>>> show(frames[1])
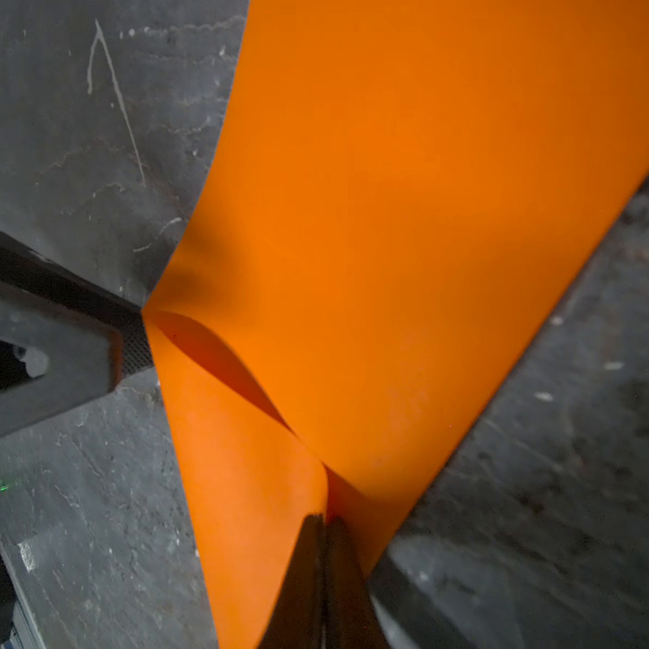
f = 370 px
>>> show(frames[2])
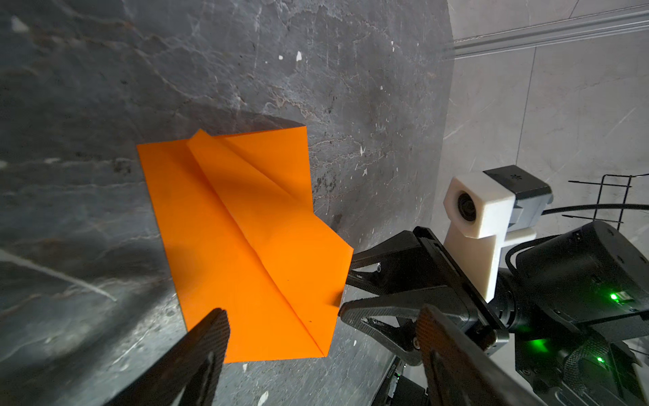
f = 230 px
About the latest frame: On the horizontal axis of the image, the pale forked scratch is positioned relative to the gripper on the left.
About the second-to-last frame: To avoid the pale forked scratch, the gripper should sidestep right.
